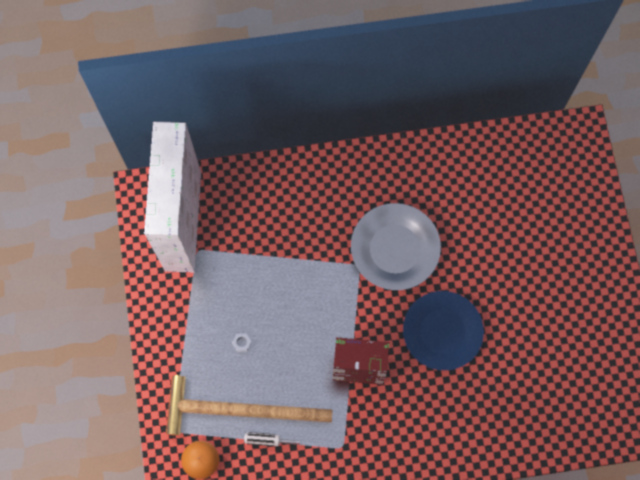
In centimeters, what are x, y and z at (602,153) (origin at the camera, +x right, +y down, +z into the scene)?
(57.0, -17.5, 231.2)

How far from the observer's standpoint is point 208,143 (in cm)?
255.4

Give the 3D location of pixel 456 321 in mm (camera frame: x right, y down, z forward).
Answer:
(264, 158, 2216)

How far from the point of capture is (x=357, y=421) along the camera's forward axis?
2.169 m

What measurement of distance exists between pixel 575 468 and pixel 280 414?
562 mm

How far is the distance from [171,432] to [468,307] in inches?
24.15

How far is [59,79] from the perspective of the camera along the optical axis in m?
3.022

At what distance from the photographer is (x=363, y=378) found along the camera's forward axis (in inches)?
83.85

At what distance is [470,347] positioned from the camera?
2.195 metres

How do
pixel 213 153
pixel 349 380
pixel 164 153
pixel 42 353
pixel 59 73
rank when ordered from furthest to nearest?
pixel 59 73 → pixel 42 353 → pixel 213 153 → pixel 349 380 → pixel 164 153

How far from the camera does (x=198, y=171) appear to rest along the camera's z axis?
7.393 feet

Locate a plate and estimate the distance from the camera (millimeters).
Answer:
(443, 330), 2211 millimeters

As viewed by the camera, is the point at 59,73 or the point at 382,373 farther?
the point at 59,73

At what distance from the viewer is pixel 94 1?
10.111ft

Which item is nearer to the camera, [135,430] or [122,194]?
[122,194]

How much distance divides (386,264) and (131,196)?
52.6cm

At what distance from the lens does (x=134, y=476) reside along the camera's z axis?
2750mm

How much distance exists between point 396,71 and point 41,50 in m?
1.163
